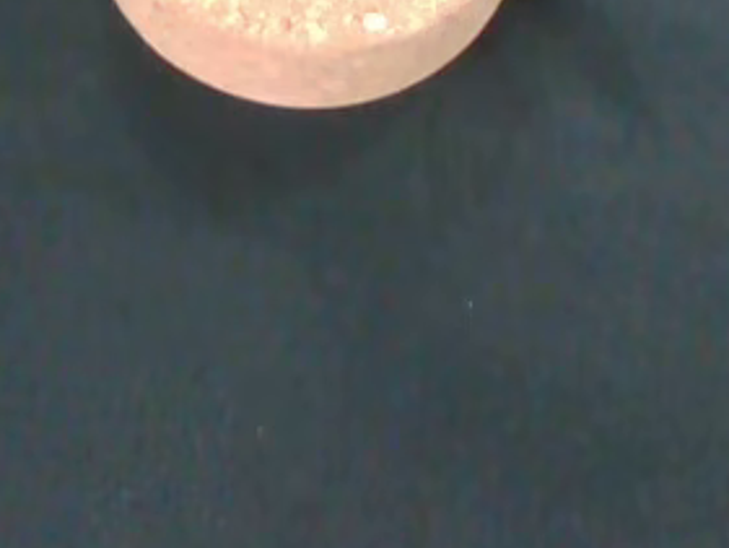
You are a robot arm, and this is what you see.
| the surface at (592, 299) distance from viewpoint | 27.4 cm |
| the surface at (16, 19) / the surface at (172, 445) distance | 8.0 cm |
| the surface at (172, 445) distance to camera | 26.3 cm |
| the surface at (16, 19) camera depth | 27.9 cm |
| the surface at (512, 167) depth | 27.9 cm |
| the surface at (162, 227) camera range | 27.2 cm |
| depth reading for the surface at (686, 157) | 28.1 cm |
